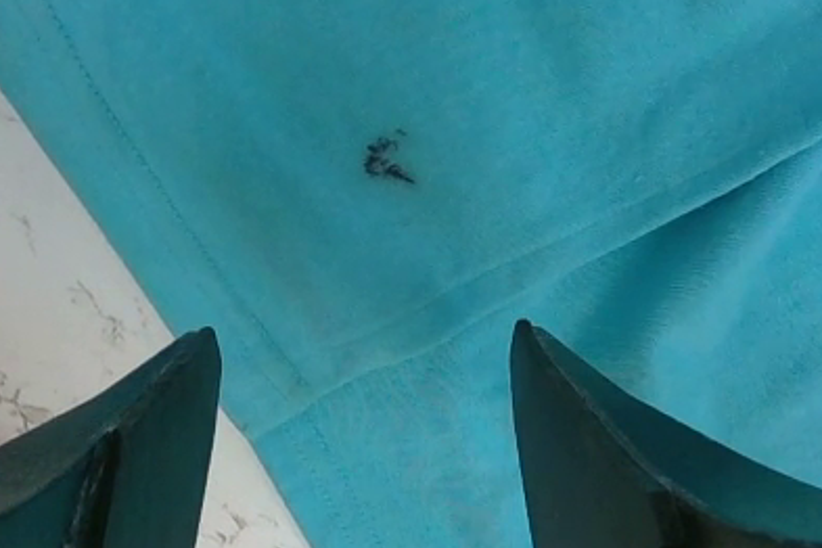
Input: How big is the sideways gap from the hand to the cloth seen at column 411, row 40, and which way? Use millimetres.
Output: right: 10 mm
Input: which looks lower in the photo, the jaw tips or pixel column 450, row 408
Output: pixel column 450, row 408
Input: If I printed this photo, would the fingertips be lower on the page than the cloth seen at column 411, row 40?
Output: yes
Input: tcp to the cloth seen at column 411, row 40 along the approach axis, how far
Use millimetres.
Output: 53 mm
